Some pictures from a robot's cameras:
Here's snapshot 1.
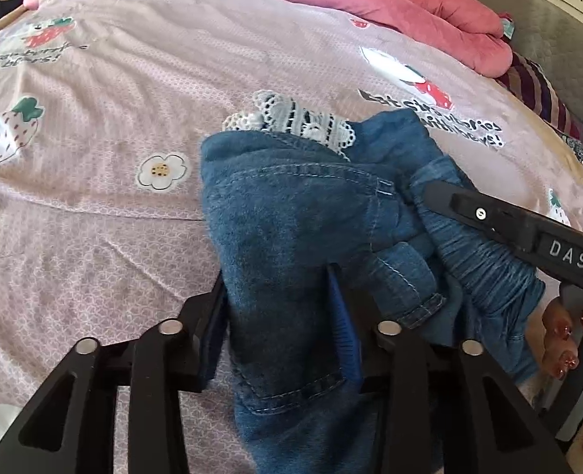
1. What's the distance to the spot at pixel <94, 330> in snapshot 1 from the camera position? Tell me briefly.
Roughly 3.9 inches from the viewpoint.
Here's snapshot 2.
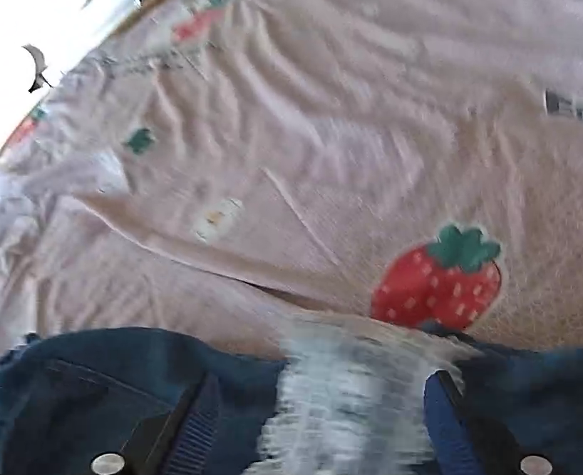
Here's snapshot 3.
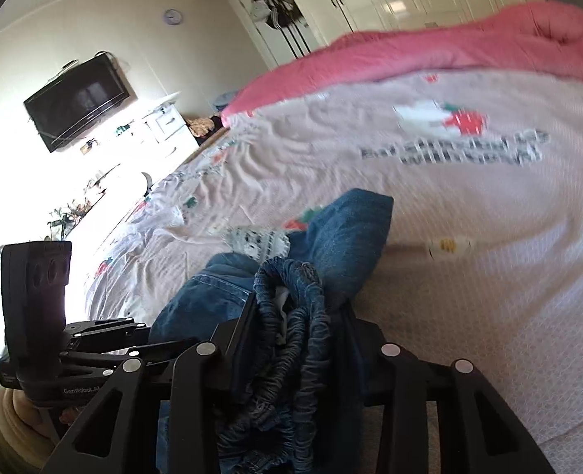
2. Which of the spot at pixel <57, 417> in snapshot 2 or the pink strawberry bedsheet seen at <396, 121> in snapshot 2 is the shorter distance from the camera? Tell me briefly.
That's the spot at pixel <57, 417> in snapshot 2.
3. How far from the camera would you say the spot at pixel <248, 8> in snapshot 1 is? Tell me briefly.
Approximately 14.2 inches.
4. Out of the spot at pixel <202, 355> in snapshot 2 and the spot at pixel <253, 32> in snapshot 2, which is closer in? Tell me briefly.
the spot at pixel <202, 355> in snapshot 2
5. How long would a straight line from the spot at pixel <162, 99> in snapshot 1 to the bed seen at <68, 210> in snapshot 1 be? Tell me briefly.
Best guess: 4.8 inches.
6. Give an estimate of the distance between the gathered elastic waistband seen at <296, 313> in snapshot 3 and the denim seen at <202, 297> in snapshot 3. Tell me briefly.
About 3.7 inches apart.
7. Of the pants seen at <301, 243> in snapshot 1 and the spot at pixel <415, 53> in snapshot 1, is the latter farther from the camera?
Yes.
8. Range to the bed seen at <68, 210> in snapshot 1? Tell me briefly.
The bed seen at <68, 210> in snapshot 1 sits about 5.0 inches away.
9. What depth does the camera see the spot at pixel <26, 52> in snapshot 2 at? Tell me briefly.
Somewhere near 46.3 inches.
